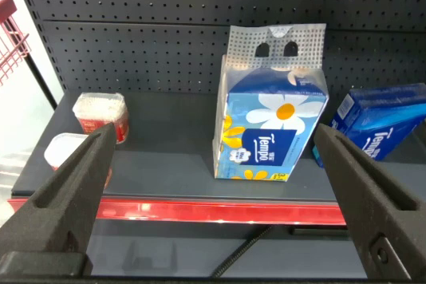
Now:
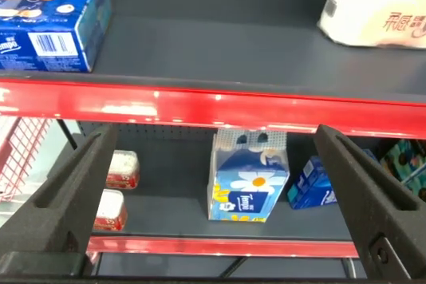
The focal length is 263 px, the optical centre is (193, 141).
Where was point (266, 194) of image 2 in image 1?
[293, 133]
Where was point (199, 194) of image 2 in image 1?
[203, 150]
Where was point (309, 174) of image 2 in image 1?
[347, 113]
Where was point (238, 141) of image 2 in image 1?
[258, 53]
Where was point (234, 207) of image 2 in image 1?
[248, 156]
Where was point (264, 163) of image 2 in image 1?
[293, 84]
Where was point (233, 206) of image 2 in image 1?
[247, 154]
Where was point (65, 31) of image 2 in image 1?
out of view
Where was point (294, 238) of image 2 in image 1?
[325, 200]
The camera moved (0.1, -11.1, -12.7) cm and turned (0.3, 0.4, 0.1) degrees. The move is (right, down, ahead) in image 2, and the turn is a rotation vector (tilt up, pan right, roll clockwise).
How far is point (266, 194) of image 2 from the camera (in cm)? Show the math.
In image 1: (293, 133)
Lens distortion: small
Corrected for the turn = (293, 133) rotated by (-0.3, -0.4, -0.1) degrees = (291, 134)
Parallax in y = 134 - 194 = -60 px
Pixels from centre = 134 - 141 = -7 px
Depth = (focal length * move down - pixels from centre * move ahead) / parallax = (263 * (-11.1) - (-7) * (-12.7)) / (-60) = (-2919.3 - 88.9) / (-60) = -3008.2 / (-60) = 50.1 cm
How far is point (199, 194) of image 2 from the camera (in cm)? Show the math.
In image 1: (203, 150)
Lens distortion: small
Corrected for the turn = (203, 150) rotated by (-0.3, -0.4, -0.1) degrees = (201, 151)
Parallax in y = 151 - 194 = -43 px
Pixels from centre = 151 - 141 = 10 px
Depth = (focal length * move down - pixels from centre * move ahead) / parallax = (263 * (-11.1) - 10 * (-12.7)) / (-43) = (-2919.3 - (-127)) / (-43) = -2792.3 / (-43) = 64.9 cm
